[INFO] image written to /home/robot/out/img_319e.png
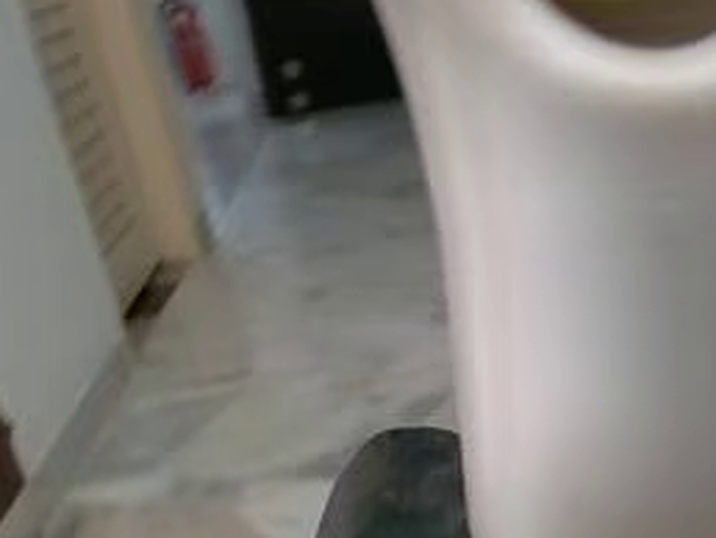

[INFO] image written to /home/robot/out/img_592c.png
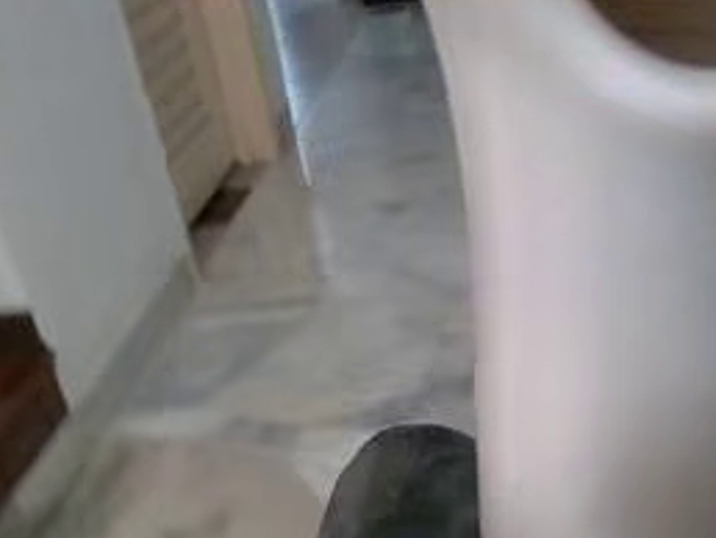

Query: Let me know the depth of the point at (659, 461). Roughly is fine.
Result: around 0.06 metres
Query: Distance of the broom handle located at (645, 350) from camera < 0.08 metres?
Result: yes
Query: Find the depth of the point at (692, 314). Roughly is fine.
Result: around 0.06 metres
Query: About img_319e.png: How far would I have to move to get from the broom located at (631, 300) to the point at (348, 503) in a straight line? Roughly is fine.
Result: around 0.03 metres
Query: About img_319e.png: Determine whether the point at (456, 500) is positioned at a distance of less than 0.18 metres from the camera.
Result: yes
